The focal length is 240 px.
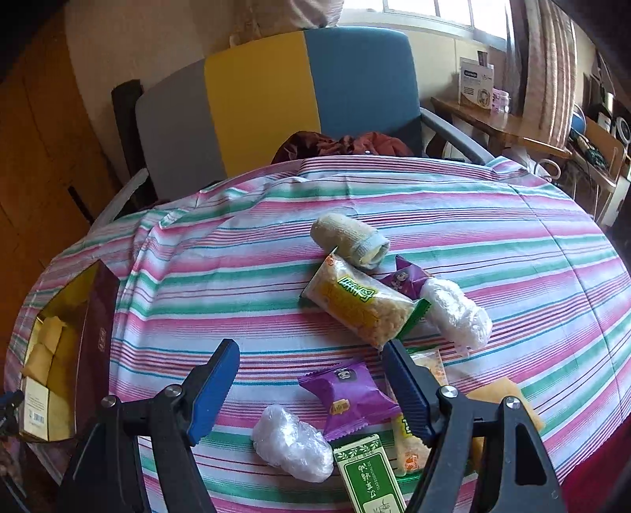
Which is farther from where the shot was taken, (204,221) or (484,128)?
(484,128)

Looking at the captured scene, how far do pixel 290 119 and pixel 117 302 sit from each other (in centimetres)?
75.8

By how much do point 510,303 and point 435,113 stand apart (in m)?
1.105

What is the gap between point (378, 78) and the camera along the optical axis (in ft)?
1.972

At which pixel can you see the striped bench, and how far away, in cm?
[236,284], 26.8 cm

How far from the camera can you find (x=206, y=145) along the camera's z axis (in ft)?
2.518

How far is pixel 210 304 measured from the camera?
254mm

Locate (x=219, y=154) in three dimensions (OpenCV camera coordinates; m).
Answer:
(-0.344, -0.459, 0.792)

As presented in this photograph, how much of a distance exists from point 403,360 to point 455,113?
104.5 cm

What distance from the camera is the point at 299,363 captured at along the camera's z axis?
0.201 meters

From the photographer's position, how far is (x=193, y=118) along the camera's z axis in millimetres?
697

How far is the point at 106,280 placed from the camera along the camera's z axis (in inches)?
10.66

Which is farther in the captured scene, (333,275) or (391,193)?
(391,193)

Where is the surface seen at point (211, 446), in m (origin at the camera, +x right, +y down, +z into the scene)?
(-0.083, 0.144, 0.155)

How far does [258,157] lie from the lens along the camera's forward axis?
80.3 centimetres

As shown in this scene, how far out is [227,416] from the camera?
0.567 feet

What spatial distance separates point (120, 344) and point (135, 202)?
0.933 meters

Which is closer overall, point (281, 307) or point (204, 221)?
point (281, 307)
